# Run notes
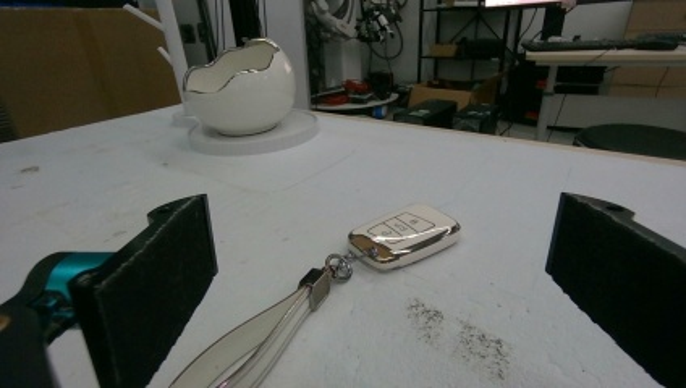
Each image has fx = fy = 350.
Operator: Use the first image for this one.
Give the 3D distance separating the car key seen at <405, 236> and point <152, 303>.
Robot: 6.5 inches
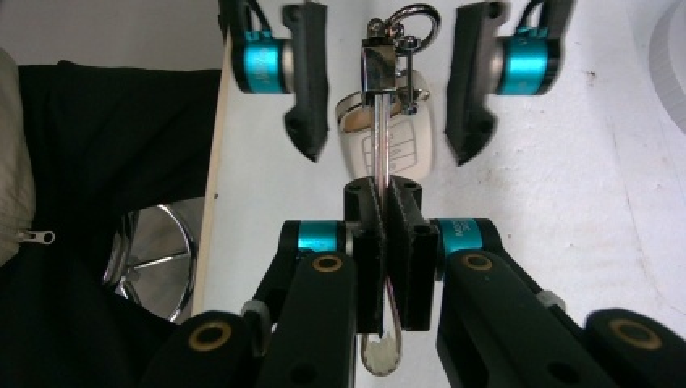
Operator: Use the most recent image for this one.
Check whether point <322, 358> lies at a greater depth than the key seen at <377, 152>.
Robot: no
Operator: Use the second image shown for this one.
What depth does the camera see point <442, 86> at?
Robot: 9.7 inches
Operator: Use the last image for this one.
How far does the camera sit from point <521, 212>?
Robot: 8.7 inches
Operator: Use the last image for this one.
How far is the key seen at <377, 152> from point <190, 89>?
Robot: 14.4 inches
